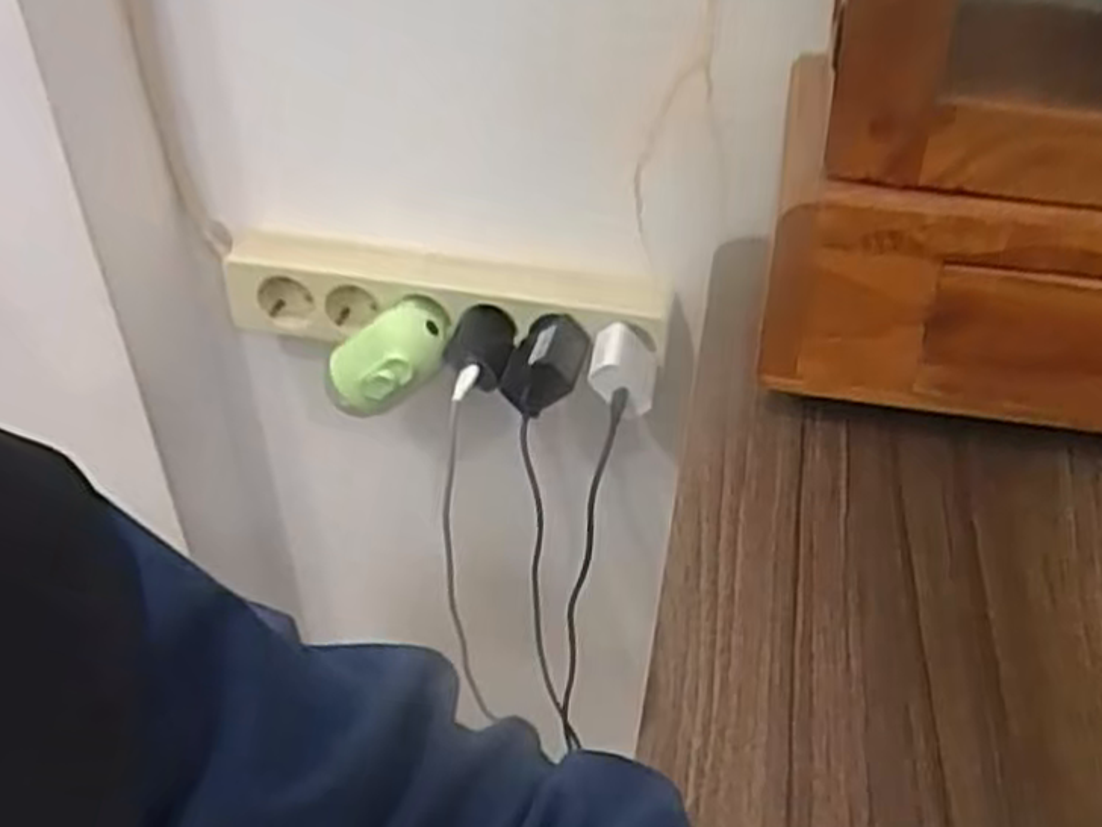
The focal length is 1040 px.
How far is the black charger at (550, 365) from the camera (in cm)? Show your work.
Edges: (578, 322), (516, 409)
Real size: about 6.7 cm
Apparent size = sqrt((578 - 516)^2 + (409 - 322)^2) = 107 px
Depth = focal length * real size / apparent size = 1040 * 6.7 / 107 = 65.1 cm
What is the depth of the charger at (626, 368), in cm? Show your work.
Edges: (632, 325), (633, 415)
Real size: about 5.6 cm
Apparent size = sqrt((633 - 632)^2 + (415 - 325)^2) = 90 px
Depth = focal length * real size / apparent size = 1040 * 5.6 / 90 = 64.7 cm
